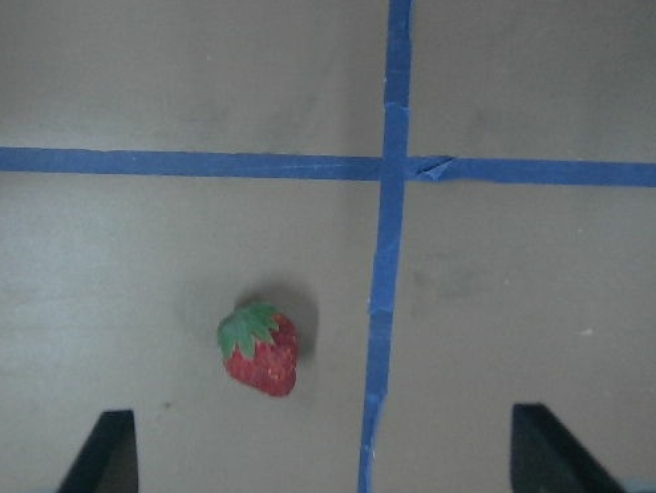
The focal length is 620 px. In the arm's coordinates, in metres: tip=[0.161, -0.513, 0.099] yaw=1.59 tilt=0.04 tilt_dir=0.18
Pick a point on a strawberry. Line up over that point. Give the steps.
Strawberry: at (258, 338)
Where the gripper would land: (301, 298)
Error right in the picture ~ -0.018 m
Error up in the picture ~ -0.007 m
Picture right, in the arm's axes = (cos(yaw), sin(yaw)) = (cos(1.59), sin(1.59)) = (-0.019, 1.000)
Picture up, in the arm's axes = (-sin(yaw), cos(yaw)) = (-1.000, -0.019)
Move = error right * picture right + error up * picture up = -0.018 * (-0.019, 1.000) + (-0.007) * (-1.000, -0.019) = (0.007, -0.018) m
Target = tip + move = (0.161, -0.513) + (0.007, -0.018) = (0.168, -0.531) m
Length of the move = sqrt(0.007**2 + (-0.018)**2) = 0.019 m
Lined up before the move (within 0.02 m)? 0.019 < 0.02, so yes
